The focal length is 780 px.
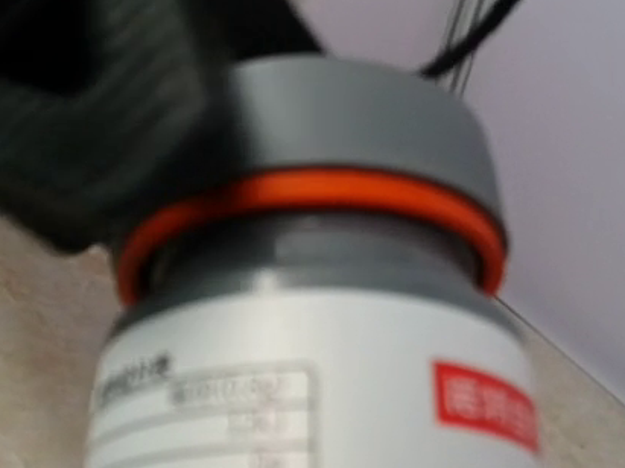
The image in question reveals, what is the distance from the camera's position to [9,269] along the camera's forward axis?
603 millimetres

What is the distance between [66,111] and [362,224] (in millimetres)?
31

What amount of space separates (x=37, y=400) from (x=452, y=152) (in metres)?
0.444

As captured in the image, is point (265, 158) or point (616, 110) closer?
point (265, 158)

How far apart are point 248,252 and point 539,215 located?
2.528 feet

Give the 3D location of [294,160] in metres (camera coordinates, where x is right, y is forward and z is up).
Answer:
(-0.002, 0.079, 0.007)

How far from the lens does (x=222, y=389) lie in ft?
0.219

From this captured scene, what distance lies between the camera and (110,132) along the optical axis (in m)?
0.066

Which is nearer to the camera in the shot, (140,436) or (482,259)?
(140,436)

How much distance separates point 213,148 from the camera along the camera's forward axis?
8.3cm

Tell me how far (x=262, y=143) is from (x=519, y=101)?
2.620ft

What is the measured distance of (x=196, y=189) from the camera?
0.081 meters

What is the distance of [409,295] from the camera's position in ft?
0.235

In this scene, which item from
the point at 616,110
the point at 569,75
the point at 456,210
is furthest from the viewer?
the point at 569,75

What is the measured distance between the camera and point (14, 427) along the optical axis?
44.1 cm

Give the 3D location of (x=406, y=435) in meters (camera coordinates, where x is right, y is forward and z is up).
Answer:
(0.008, 0.065, -0.017)

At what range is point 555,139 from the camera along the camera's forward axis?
787 millimetres

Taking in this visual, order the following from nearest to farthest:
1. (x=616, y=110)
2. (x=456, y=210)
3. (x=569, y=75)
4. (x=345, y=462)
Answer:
(x=345, y=462) < (x=456, y=210) < (x=616, y=110) < (x=569, y=75)

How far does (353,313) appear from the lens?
0.069 meters

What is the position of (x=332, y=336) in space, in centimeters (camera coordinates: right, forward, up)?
(0.2, 6.8, -0.9)

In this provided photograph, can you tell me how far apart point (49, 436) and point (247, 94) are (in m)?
0.413

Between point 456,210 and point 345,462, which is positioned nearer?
point 345,462

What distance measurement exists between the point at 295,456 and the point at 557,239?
0.765 metres
